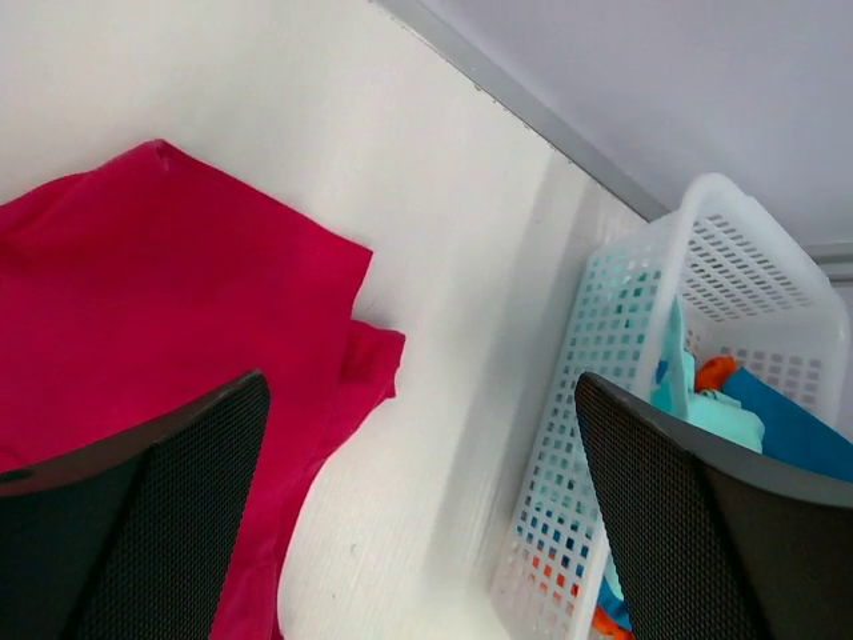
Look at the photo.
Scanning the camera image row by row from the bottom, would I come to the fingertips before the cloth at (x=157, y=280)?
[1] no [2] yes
2
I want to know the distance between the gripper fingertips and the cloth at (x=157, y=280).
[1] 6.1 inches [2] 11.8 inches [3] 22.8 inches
1
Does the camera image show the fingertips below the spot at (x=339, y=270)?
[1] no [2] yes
2
